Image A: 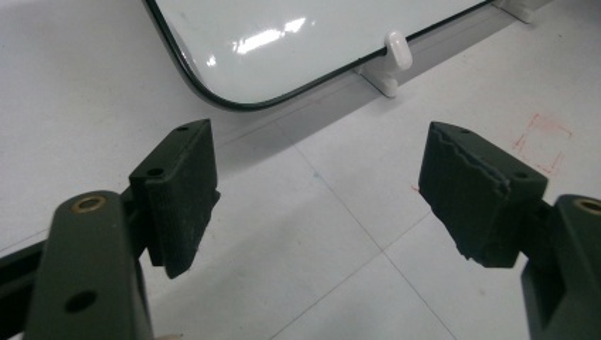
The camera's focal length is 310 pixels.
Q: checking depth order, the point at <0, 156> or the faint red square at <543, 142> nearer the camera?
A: the point at <0, 156>
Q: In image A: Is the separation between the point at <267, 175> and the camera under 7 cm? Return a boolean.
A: false
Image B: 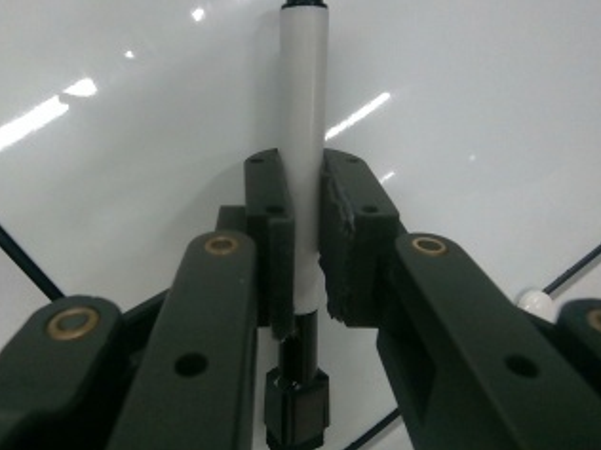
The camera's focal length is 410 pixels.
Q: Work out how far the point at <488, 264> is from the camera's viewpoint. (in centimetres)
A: 13.8 cm
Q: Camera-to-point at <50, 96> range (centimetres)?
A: 8.9 cm
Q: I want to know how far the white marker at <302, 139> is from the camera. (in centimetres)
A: 9.7 cm
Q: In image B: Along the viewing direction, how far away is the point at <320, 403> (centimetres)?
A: 11.0 cm
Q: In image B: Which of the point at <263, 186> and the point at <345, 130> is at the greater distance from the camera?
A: the point at <345, 130>
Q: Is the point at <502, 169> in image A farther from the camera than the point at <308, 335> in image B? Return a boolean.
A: false
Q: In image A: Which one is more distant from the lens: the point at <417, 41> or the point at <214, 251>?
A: the point at <417, 41>
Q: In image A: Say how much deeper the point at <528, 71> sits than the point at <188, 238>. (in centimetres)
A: 14.7 cm
